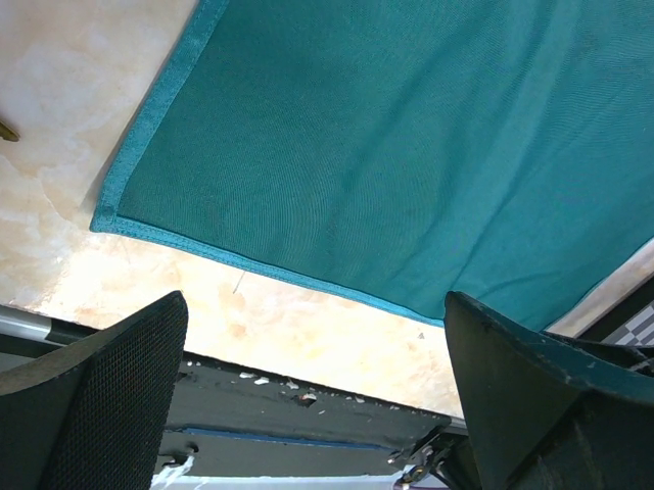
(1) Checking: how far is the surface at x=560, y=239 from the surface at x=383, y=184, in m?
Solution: 0.204 m
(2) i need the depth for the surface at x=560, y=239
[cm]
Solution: 36.1 cm
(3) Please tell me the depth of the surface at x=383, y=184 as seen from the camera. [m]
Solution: 0.236 m
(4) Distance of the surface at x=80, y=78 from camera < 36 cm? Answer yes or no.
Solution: yes
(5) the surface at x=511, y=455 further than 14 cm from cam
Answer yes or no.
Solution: no
